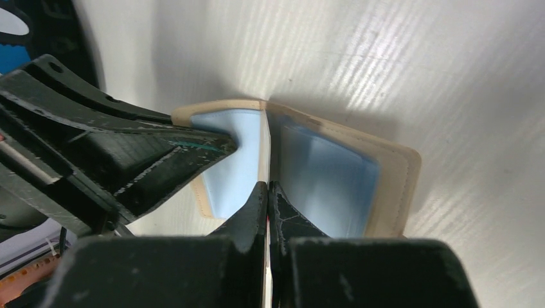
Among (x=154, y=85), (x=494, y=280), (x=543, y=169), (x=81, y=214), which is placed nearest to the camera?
(x=543, y=169)

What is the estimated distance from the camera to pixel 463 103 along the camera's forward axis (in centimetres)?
11.2

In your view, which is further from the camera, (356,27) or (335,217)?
(335,217)

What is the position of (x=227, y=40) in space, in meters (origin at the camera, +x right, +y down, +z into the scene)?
(-0.027, -0.070, 0.170)

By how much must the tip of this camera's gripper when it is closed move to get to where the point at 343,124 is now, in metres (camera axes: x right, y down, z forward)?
(0.040, -0.033, -0.004)

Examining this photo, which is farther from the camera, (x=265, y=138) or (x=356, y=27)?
(x=265, y=138)

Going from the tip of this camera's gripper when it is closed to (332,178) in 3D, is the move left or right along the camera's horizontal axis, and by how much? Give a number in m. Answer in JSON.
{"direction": "right", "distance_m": 0.037}

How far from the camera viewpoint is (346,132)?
0.14 m

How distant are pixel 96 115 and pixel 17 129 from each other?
0.110 ft

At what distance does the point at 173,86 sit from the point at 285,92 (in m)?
0.10

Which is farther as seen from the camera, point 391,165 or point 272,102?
point 272,102

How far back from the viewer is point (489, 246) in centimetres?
12.5

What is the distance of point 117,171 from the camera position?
16.8cm

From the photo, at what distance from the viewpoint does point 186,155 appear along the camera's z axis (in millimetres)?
177

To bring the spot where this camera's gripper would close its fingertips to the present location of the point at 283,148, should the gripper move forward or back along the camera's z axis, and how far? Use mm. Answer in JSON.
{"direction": "forward", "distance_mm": 25}

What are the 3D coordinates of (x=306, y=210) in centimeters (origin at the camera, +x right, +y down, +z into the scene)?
(2.2, 3.5, 17.7)

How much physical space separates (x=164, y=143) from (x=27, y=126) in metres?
0.06

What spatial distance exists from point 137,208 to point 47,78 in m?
0.09

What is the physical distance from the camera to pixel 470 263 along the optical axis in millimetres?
133

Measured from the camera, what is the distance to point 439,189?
0.13 meters

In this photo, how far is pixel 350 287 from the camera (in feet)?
0.10

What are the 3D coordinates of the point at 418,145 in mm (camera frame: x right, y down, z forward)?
(68, -4, 127)

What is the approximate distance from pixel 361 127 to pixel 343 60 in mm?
34

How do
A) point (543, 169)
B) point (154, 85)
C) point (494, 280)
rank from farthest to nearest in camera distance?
point (154, 85) > point (494, 280) > point (543, 169)

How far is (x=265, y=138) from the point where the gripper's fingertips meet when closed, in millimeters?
35

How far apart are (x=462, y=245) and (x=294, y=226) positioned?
0.10 metres

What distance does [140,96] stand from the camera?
0.825ft
